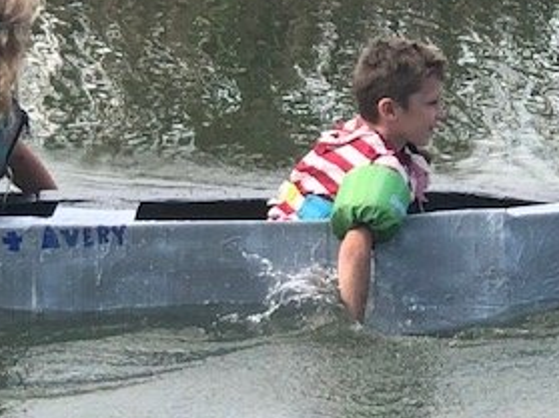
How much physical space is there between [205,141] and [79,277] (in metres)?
2.53

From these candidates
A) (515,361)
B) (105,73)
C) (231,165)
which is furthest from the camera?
(105,73)

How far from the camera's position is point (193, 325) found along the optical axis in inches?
254

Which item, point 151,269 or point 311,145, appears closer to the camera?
point 151,269

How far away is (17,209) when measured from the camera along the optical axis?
6.77 m

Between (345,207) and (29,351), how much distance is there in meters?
0.95

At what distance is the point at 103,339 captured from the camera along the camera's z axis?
6.33 metres

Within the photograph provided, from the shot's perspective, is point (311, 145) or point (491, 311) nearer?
point (491, 311)

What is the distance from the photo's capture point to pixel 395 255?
21.1 feet

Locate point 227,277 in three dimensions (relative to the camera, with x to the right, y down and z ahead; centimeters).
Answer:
(-15, 19, 647)

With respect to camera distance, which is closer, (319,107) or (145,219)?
(145,219)

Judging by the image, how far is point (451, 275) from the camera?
6466mm

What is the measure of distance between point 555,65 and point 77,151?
276cm

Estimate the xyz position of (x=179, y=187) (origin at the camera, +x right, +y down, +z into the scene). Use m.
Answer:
(-0.35, -0.08, 8.02)

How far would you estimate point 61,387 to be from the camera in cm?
597

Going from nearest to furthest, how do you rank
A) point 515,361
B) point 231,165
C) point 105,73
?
point 515,361 < point 231,165 < point 105,73

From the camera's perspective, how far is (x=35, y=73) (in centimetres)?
1008

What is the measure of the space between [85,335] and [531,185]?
2.47m

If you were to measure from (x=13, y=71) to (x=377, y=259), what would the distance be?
3.79 feet

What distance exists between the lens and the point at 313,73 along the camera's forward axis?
403 inches

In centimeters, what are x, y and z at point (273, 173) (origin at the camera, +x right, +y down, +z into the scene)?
(-2, -13, 838)

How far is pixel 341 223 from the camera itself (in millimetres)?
6337

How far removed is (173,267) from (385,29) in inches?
203
